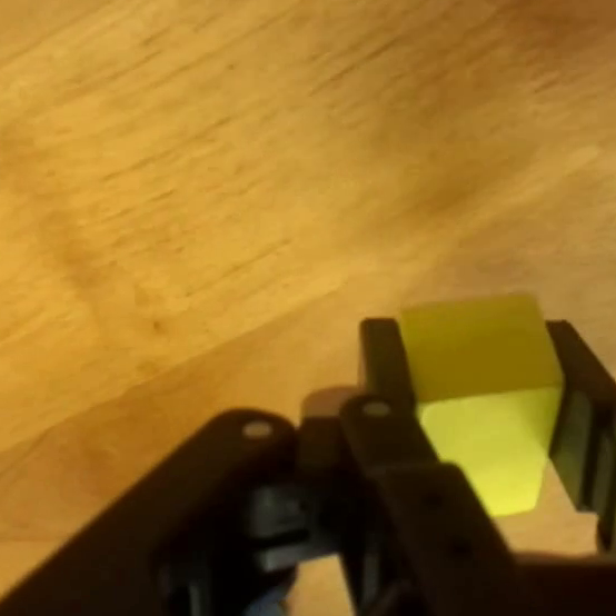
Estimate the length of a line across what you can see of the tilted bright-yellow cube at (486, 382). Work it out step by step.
Actual span: about 4.3 cm
Edge pixels: (469, 298), (513, 513)
Apparent span = sqrt((513 - 469)^2 + (513 - 298)^2) = 219 px
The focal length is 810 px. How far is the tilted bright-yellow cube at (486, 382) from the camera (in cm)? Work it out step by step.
Depth = focal length * actual span / apparent span = 810 * 4.3 / 219 = 15.9 cm
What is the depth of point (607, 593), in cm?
9.0
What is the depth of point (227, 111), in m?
0.183
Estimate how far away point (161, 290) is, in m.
0.214
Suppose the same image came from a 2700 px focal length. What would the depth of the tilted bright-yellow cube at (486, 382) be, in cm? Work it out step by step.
Depth = focal length * actual span / apparent span = 2700 * 4.3 / 219 = 53.0 cm
